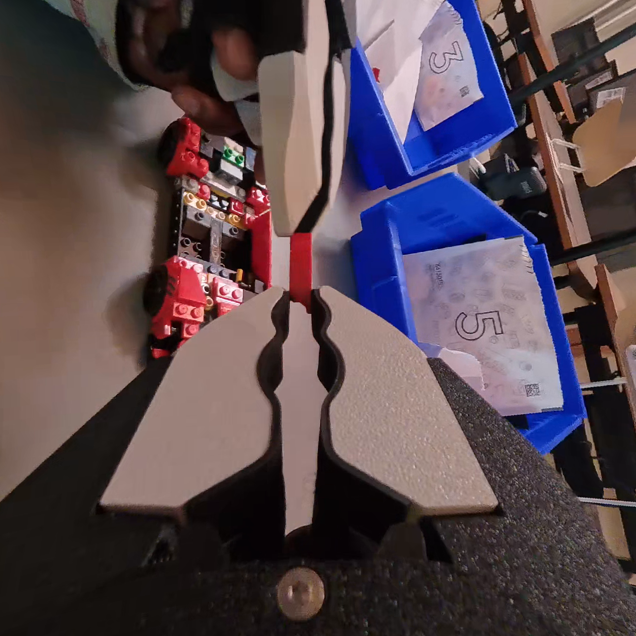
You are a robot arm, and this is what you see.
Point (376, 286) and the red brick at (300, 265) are 17.9 centimeters apart.
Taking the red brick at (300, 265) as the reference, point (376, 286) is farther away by 17.1 centimeters.
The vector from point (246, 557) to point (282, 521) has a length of 2.9 centimeters.
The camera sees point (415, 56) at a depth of 38.6 centimeters.
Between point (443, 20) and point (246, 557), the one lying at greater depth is point (443, 20).
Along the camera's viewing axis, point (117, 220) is 20.0 centimeters out.
